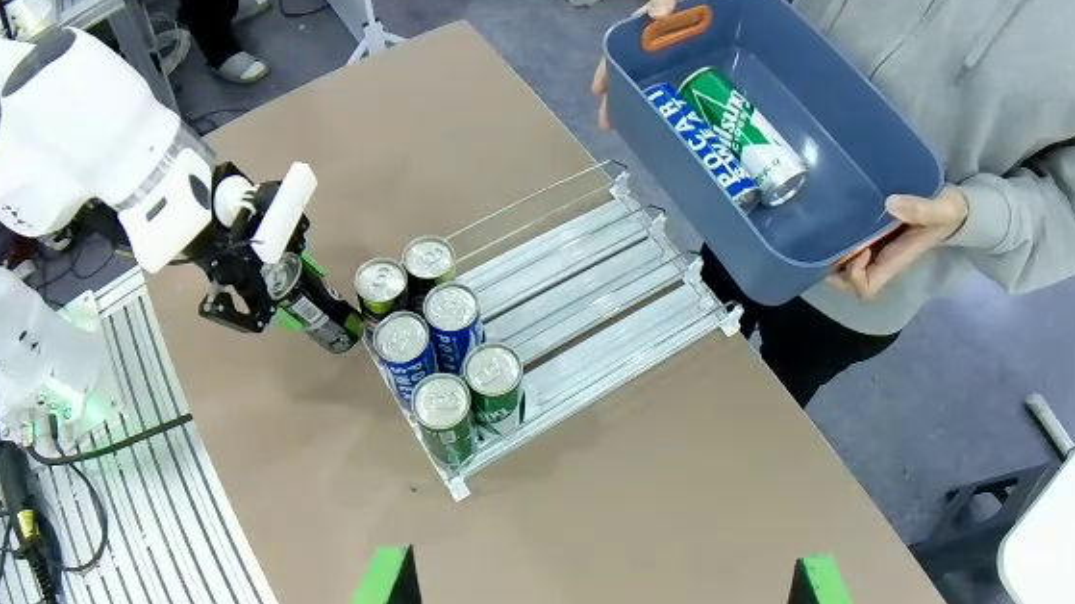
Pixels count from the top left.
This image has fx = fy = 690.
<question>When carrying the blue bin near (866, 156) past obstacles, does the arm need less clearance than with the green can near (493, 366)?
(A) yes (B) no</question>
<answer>(B)</answer>
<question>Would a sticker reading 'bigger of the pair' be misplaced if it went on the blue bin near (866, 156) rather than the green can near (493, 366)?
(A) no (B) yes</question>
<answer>(A)</answer>
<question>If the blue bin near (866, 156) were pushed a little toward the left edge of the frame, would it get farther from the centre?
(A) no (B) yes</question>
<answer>(A)</answer>
